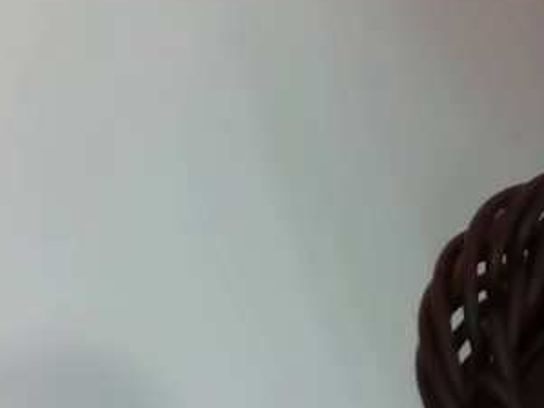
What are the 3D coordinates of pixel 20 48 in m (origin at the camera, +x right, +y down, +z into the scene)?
(-0.069, -0.042, 0.310)

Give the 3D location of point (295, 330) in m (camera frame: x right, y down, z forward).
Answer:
(0.006, 0.033, 0.282)

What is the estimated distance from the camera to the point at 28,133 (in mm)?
302

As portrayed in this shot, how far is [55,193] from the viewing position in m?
0.297

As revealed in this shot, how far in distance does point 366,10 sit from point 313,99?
3.0 centimetres

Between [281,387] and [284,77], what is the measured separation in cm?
8.5

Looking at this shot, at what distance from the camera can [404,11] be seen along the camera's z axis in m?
0.306

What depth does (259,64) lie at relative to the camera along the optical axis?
30.4 cm

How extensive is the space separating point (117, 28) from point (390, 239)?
9.6 cm

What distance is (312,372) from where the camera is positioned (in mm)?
279

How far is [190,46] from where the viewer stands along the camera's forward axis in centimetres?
30.7

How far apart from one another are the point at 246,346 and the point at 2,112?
0.093 m

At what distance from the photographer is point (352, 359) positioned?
11.00 inches

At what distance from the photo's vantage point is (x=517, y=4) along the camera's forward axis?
304mm

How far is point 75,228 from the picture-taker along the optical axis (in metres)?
0.294

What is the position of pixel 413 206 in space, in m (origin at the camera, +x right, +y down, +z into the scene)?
(0.037, 0.001, 0.290)

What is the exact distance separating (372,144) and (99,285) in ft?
0.266

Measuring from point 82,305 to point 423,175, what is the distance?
0.314 feet
